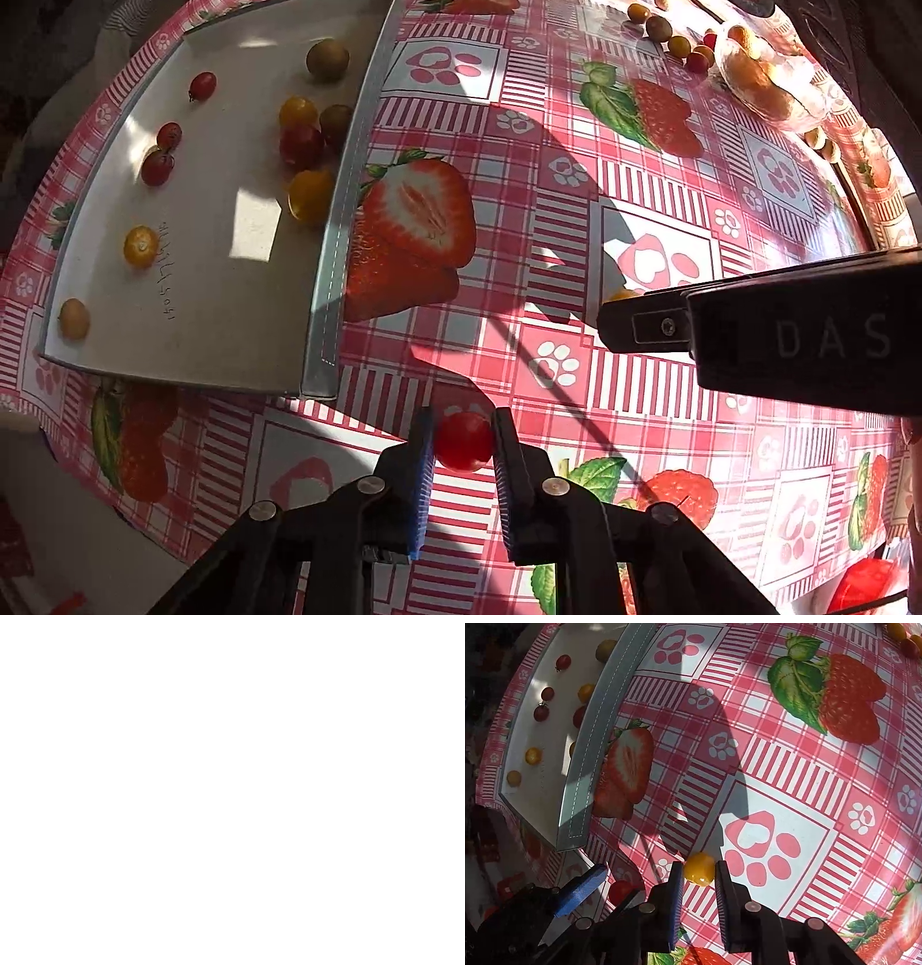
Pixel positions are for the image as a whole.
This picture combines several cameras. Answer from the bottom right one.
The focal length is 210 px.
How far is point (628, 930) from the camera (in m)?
0.07
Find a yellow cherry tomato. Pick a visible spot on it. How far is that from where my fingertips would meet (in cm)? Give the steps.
Where the fingertips would meet: pixel (699, 873), depth ≈ 12.9 cm
Yellow cherry tomato: pixel (699, 868), depth ≈ 12.1 cm
Ahead = object depth - fingertip depth = 12.1 - 12.9 = -0.8 cm
Right of the fingertips ≈ 0.0 cm
Down from the fingertips ≈ -0.5 cm
Straight-line distance = sqrt(ahead^2 + right^2 + down^2) = sqrt((-0.8)^2 + 0.0^2 + (-0.5)^2) = 0.9 cm
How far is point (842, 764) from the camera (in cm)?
10.2
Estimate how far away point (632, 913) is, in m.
0.08
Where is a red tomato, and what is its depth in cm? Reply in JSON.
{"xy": [622, 891], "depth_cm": 13.5}
